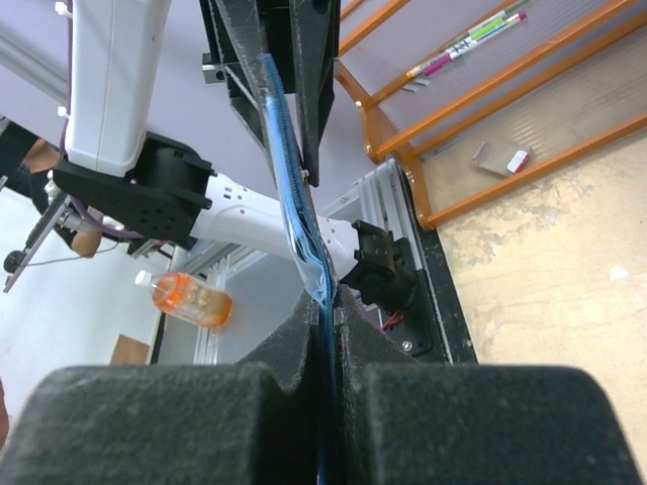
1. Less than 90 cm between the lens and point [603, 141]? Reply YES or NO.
YES
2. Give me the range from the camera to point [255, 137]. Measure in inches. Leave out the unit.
8.5
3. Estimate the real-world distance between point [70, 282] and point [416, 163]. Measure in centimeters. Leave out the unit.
263.6
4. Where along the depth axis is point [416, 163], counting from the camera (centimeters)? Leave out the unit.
69.7
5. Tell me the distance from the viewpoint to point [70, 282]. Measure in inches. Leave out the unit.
100.4
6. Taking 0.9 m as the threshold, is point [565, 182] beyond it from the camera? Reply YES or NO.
NO
